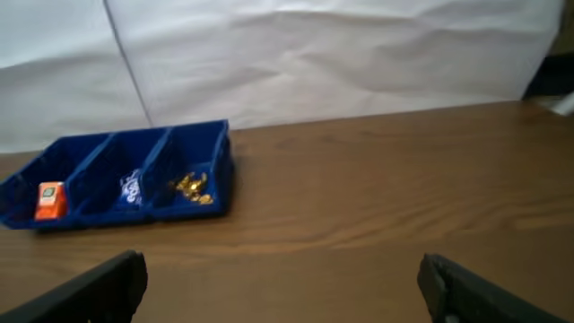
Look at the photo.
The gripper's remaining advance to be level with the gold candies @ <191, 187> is 319 millimetres.
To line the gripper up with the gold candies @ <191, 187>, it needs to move 156 millimetres to the left.
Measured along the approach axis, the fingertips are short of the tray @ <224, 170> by 310 millimetres.
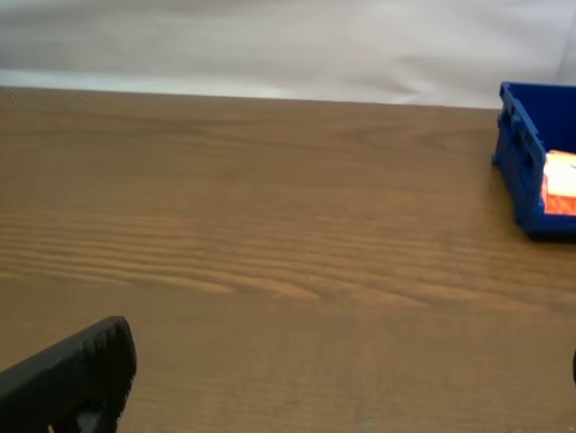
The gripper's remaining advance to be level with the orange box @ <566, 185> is 272 millimetres.
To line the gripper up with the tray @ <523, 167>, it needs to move 132 millimetres to the right.
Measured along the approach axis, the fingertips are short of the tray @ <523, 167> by 290 millimetres.
